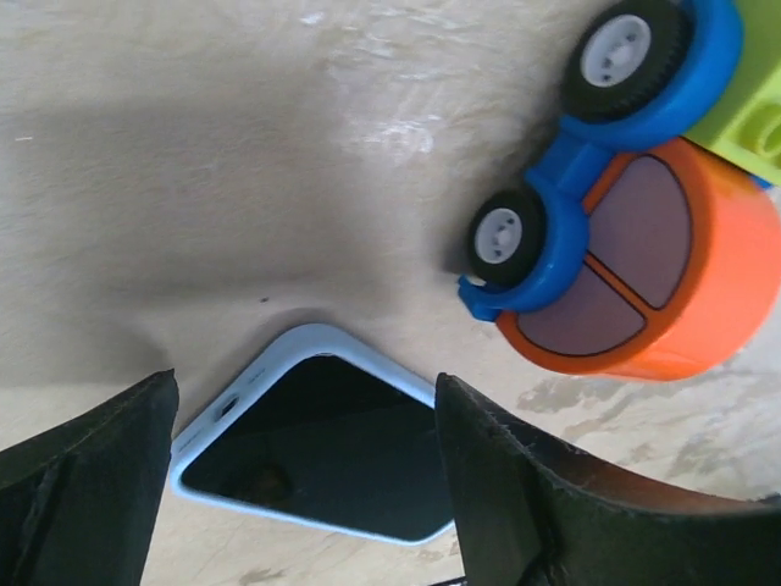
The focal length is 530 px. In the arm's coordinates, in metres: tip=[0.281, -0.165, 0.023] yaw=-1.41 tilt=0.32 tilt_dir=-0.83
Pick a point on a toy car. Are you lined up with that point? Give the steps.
Toy car: at (629, 249)
Spot straight below the gripper: (302, 373)
Gap right in the image ≈ 0.068 m
Gap up in the image ≈ 0.049 m
Image right, in the arm's axes = (cos(yaw), sin(yaw)) = (cos(-1.41), sin(-1.41)) = (0.160, -0.987)
Image up, in the arm's axes = (-sin(yaw), cos(yaw)) = (0.987, 0.160)
Move = gap right · image right + gap up · image up = 0.068 · (0.160, -0.987) + 0.049 · (0.987, 0.160) = (0.059, -0.059) m
Target = tip + move = (0.281, -0.165) + (0.059, -0.059) = (0.340, -0.224) m
Length of the move = √(0.059² + (-0.059)²) = 0.083 m
Lined up (within 0.02 m)? 0.083 ≥ 0.02, so no
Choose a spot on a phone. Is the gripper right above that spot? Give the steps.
Phone: at (309, 451)
Spot straight below the gripper: (302, 373)
Gap right in the image ≈ 0.001 m
Gap up in the image ≈ -0.039 m
Image right, in the arm's axes = (cos(yaw), sin(yaw)) = (cos(-1.41), sin(-1.41)) = (0.160, -0.987)
Image up, in the arm's axes = (-sin(yaw), cos(yaw)) = (0.987, 0.160)
Move = gap right · image right + gap up · image up = 0.001 · (0.160, -0.987) + (-0.039) · (0.987, 0.160) = (-0.038, -0.007) m
Target = tip + move = (0.281, -0.165) + (-0.038, -0.007) = (0.243, -0.172) m
Length of the move = √((-0.038)² + (-0.007)²) = 0.039 m
Lined up (within 0.02 m)? 0.039 ≥ 0.02, so no
